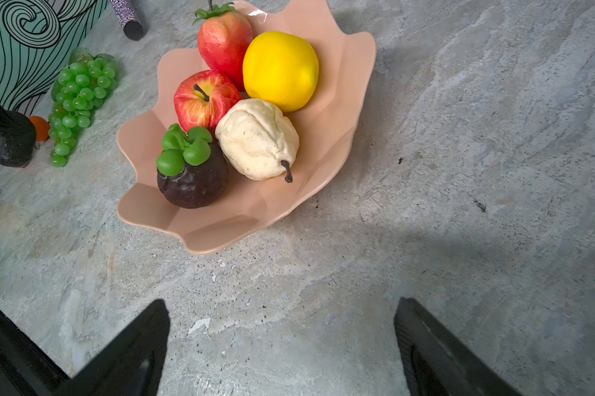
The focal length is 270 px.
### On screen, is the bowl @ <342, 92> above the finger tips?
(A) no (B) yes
B

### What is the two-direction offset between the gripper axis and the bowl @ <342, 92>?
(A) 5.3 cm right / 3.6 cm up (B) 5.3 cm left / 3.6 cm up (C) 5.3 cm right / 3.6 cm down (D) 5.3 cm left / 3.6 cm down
A

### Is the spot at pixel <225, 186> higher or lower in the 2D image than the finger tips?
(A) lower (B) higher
B

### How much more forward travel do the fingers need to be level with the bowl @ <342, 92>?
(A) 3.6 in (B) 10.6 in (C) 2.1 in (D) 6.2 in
D

